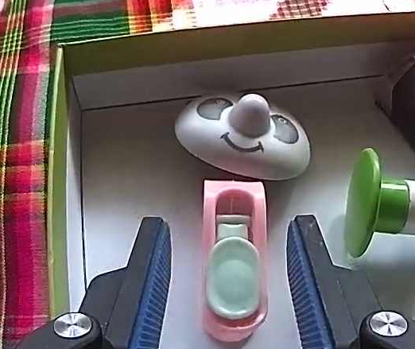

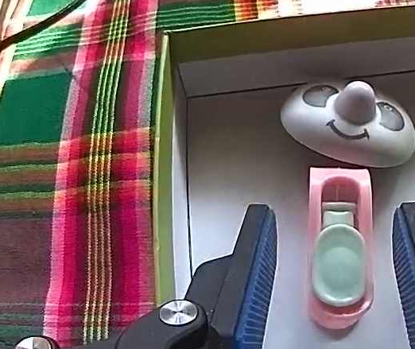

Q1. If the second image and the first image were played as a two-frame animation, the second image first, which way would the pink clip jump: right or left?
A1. Left

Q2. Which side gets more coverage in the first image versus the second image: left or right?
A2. Right

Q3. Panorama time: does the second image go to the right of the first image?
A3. No

